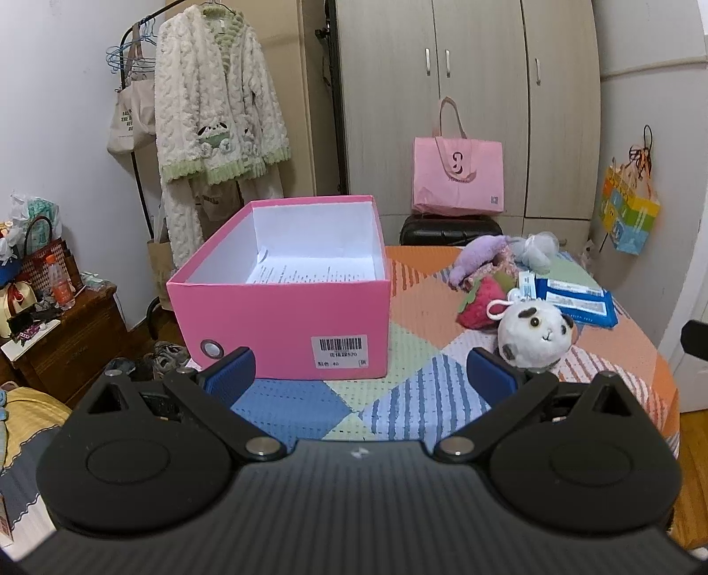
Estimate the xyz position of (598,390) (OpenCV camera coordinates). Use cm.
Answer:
(6.7, 3.3, 7.0)

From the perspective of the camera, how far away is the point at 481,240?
17.60 inches

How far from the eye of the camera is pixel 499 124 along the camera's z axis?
1038 mm

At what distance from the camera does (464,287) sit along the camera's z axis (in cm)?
45.1

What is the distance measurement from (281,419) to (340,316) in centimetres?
10.8

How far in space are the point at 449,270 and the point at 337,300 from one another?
0.290 metres

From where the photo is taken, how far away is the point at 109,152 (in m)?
1.065

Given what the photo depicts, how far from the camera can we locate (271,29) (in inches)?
41.00

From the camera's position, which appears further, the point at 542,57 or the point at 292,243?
the point at 542,57

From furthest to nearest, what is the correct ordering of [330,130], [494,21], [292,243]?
[330,130]
[494,21]
[292,243]

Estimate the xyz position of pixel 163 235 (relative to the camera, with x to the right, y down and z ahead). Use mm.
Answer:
(-867, -170, 1291)

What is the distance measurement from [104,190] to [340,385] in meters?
1.397

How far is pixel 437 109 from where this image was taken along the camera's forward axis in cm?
104.8

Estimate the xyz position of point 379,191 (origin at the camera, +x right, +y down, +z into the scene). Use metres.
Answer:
(0.082, -0.307, 1.212)

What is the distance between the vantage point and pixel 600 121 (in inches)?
37.40

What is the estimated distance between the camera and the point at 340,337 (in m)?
0.282

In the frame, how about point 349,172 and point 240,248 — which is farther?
point 349,172

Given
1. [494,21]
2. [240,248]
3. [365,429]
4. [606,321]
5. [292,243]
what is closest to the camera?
[365,429]

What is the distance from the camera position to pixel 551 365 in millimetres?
293

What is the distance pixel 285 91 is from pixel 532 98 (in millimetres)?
958

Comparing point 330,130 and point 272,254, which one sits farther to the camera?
point 330,130

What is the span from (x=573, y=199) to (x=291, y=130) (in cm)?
118.8

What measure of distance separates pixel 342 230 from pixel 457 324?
0.244 meters
